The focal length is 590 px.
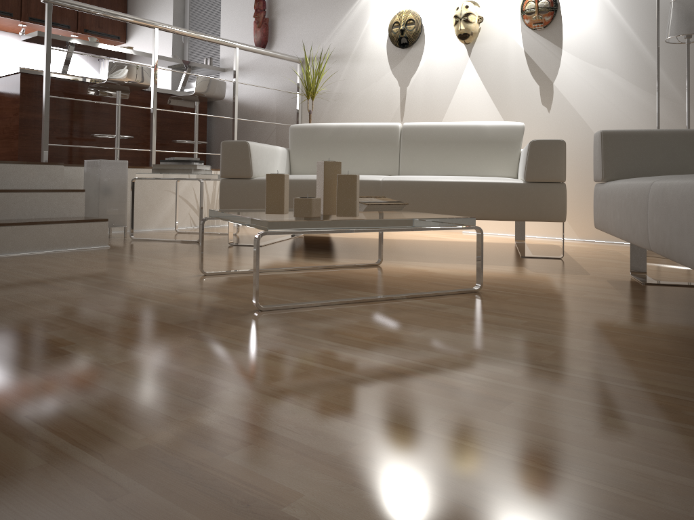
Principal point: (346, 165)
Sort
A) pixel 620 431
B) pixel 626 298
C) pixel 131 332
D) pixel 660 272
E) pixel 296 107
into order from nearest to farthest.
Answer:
pixel 620 431, pixel 131 332, pixel 626 298, pixel 660 272, pixel 296 107

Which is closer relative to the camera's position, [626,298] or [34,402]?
[34,402]

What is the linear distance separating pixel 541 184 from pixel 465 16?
1.88 m

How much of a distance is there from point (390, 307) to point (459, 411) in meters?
0.79

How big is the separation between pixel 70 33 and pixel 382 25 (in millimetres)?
4026

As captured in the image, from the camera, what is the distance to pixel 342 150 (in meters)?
3.68

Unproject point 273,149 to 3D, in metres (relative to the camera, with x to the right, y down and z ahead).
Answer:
(-0.43, -0.09, 3.51)

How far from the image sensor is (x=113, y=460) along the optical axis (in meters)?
0.76

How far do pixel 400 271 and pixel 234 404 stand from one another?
153 cm

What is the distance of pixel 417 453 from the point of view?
794 mm

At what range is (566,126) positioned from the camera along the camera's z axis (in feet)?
12.9

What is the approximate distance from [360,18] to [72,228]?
9.79 ft

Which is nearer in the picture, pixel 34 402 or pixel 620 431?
pixel 620 431

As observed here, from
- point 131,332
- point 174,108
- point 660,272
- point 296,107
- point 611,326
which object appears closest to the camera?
point 131,332

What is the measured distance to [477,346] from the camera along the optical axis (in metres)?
1.32

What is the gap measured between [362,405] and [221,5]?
5.78 m

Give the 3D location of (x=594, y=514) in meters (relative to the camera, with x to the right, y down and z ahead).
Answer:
(0.27, 0.38, 0.65)

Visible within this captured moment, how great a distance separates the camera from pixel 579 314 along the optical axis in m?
1.66

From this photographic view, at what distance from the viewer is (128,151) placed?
546cm

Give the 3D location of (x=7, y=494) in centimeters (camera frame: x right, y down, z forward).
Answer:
(-39, 38, 68)

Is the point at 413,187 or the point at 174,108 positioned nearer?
the point at 413,187

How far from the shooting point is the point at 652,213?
1520 mm

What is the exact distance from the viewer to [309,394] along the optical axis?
1009 mm
